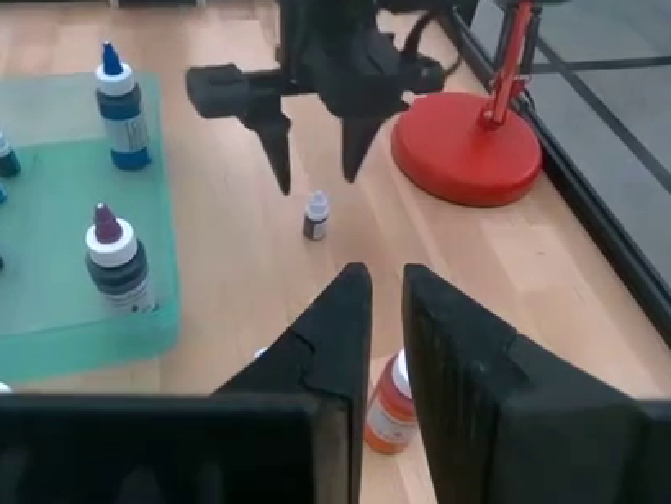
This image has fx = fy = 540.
**Someone behind the camera has a finger on the blue bottle at column 118, row 97. Should I tell them to slide it right or left to reach the red-orange bottle at column 391, row 424?**
Right

**Does the blue bottle at column 118, row 97 appear somewhere other than right of the photo's centre?**
Yes

**If objects in the photo were listed from top to bottom, which of the red-orange bottle at column 391, row 424 or the blue bottle at column 118, row 97 would come later?**
The red-orange bottle

